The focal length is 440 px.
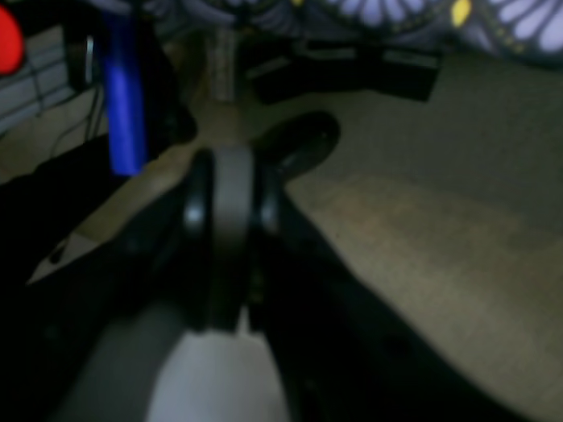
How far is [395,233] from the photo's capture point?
1.069 m

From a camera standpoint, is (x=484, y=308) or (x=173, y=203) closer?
(x=173, y=203)

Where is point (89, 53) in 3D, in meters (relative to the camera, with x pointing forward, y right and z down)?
(0.198, -0.092, -0.076)

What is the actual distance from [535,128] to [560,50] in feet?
2.800

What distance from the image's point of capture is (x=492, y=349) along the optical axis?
112.7cm

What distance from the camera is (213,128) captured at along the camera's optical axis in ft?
3.561

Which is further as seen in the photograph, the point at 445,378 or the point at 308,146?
the point at 308,146

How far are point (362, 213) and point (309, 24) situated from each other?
96.7cm

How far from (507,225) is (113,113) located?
3.022 ft

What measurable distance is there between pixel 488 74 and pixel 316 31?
81.7cm

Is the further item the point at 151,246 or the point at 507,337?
the point at 507,337

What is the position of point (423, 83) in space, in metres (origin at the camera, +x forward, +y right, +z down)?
(0.841, 0.253, -0.234)

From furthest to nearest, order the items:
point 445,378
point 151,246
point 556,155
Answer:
point 556,155 → point 151,246 → point 445,378

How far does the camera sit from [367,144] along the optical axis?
988 millimetres

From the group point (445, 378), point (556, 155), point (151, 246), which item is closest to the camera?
point (445, 378)

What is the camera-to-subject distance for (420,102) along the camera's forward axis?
905 millimetres

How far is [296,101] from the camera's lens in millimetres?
978

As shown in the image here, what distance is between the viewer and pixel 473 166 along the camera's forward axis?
3.053 ft

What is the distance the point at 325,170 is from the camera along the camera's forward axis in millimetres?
1052

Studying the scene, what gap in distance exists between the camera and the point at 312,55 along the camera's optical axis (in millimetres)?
896

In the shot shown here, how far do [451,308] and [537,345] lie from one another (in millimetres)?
188

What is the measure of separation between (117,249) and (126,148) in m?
0.167

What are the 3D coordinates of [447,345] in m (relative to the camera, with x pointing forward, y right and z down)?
(1.170, 0.407, 0.338)
